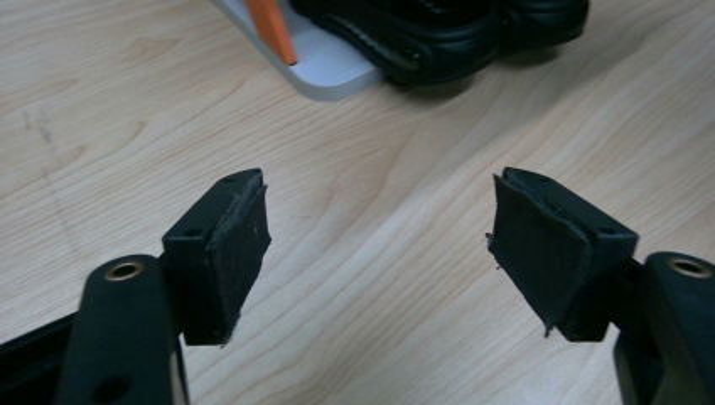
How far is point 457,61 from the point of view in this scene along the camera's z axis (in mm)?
199

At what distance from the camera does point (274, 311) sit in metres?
0.160

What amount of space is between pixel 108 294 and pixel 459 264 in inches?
5.74

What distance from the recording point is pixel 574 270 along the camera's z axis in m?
0.074

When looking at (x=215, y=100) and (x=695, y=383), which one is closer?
(x=695, y=383)

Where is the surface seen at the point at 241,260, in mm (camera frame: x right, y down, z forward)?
(-27, 14, 86)

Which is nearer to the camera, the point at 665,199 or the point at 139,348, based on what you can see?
the point at 139,348

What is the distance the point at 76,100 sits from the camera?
219 millimetres

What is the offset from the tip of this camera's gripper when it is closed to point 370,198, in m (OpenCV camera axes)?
(0.002, 0.002, 0.085)

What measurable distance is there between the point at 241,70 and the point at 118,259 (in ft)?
0.640

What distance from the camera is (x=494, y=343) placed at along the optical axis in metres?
0.157

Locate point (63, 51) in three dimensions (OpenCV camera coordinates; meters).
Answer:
(-0.195, -0.100, 0.241)

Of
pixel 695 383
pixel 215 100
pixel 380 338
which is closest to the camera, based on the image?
pixel 695 383

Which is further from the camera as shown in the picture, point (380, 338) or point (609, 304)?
point (380, 338)

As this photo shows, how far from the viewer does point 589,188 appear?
20.2 cm

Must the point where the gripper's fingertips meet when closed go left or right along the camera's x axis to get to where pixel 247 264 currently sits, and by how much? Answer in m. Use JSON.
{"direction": "left", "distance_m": 0.032}

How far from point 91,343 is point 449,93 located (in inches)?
8.93

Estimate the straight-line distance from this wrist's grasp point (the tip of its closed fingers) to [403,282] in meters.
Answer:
0.076

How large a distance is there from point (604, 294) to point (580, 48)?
0.858 ft

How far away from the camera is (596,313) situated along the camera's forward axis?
76 millimetres

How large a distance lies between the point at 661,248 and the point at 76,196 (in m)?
0.299

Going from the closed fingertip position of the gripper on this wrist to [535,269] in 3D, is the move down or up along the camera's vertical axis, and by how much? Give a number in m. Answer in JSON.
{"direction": "down", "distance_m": 0.021}

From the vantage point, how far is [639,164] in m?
0.213

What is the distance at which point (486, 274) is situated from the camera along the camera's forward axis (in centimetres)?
17.3

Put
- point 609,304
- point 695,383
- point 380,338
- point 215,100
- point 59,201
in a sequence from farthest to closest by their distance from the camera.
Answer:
point 215,100
point 59,201
point 380,338
point 609,304
point 695,383

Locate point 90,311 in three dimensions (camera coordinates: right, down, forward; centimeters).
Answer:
(-4.4, 1.8, 6.0)

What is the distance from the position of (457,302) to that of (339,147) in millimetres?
104
